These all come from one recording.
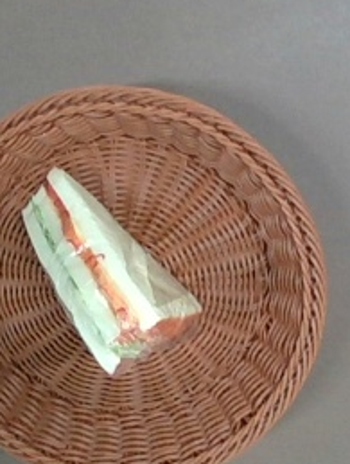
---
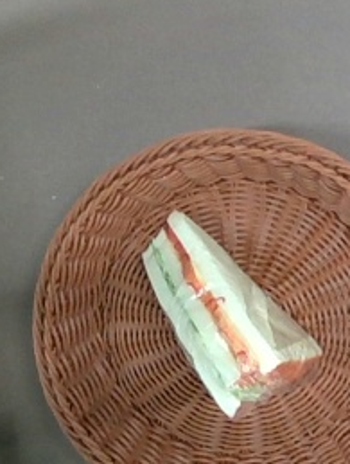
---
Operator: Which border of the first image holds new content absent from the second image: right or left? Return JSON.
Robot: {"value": "right"}
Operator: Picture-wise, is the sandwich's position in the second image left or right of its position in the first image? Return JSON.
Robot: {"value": "right"}
